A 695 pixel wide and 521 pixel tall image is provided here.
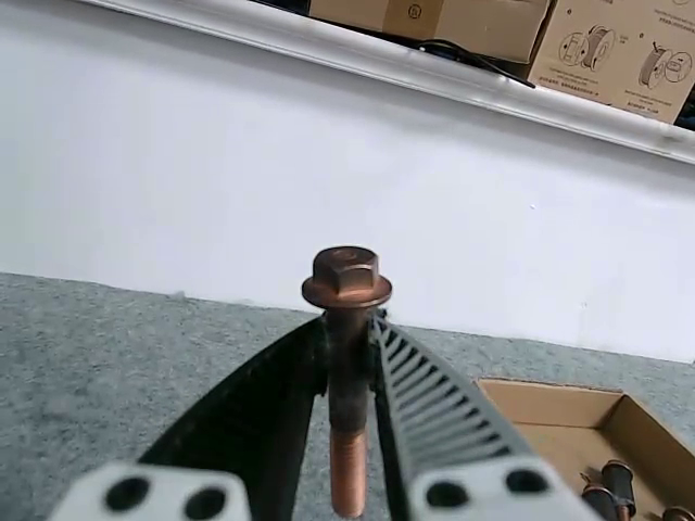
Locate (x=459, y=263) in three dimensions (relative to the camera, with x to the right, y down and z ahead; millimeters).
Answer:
(121, 3, 522)

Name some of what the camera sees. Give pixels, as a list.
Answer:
- copper bolt (345, 325)

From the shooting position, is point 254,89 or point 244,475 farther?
point 254,89

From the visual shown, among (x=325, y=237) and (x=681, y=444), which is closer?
(x=681, y=444)

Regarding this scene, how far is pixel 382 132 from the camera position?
0.451 meters

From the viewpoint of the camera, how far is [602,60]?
1.538 ft

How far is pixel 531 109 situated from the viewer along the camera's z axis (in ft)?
1.439

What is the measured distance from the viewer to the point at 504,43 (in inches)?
15.20

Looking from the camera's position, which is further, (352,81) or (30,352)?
(352,81)

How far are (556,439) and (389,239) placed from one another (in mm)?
231

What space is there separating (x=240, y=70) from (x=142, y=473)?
1.273 feet

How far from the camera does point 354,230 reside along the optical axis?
0.486 m

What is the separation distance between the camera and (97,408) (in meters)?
0.317

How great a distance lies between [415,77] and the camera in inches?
15.99

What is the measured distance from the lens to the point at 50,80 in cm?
39.1

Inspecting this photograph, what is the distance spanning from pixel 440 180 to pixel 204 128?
8.85 inches

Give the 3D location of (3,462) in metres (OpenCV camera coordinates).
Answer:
(-0.185, 0.110, 0.263)

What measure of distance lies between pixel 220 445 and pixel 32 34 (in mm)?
417
